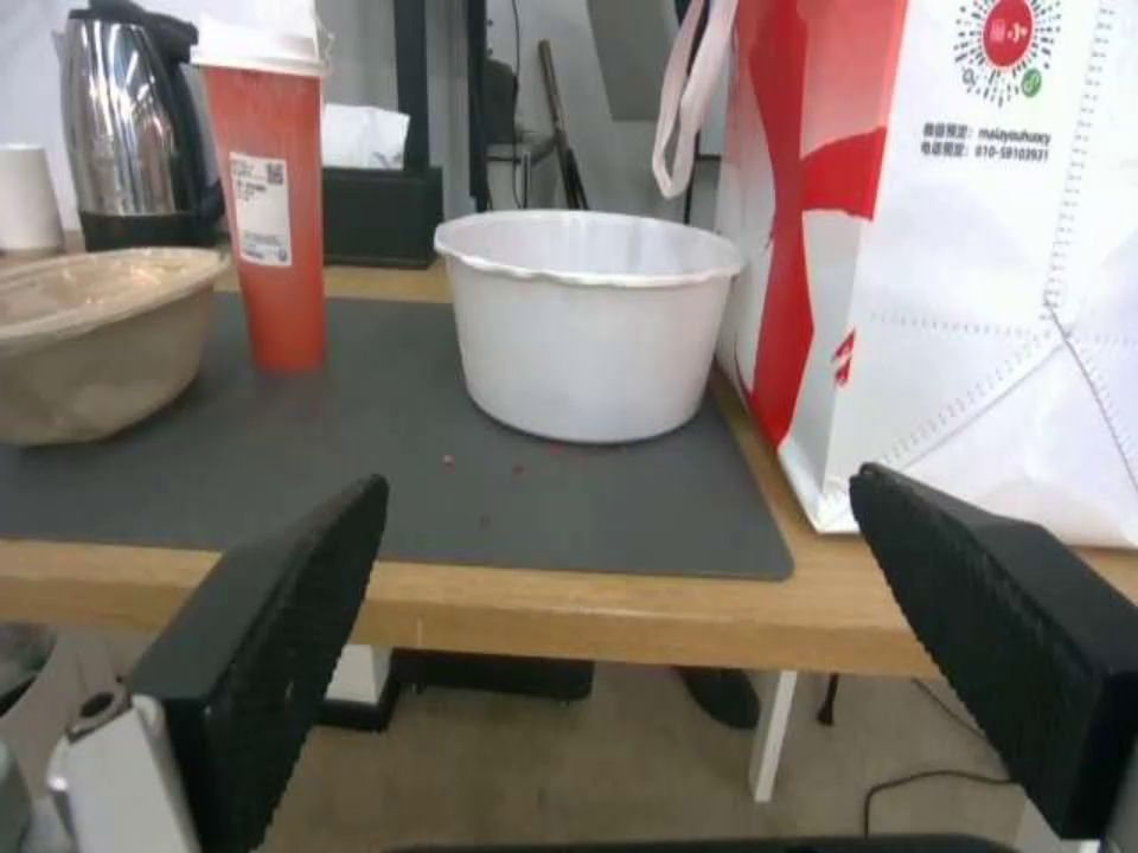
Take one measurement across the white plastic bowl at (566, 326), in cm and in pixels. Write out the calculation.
Real size ≈ 18.2 cm
Endpoints: (456, 326), (718, 326)
Size in the image = 718 − 456 = 262 px
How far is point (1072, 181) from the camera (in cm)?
26.7
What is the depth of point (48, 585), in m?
0.269
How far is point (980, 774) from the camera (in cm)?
133.5
